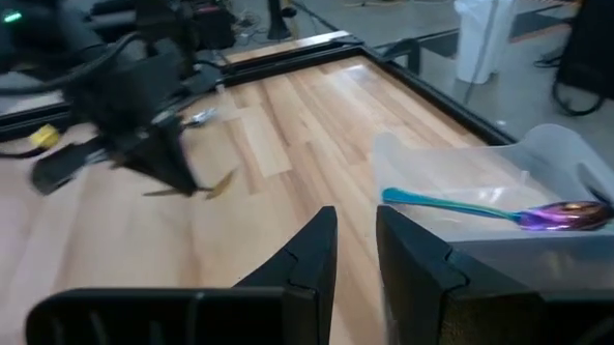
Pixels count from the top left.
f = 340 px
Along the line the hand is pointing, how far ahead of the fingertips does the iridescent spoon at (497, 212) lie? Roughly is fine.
0.19 meters
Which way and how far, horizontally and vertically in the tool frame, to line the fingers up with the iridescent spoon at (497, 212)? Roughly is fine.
0.15 meters to the right, 0.10 meters down
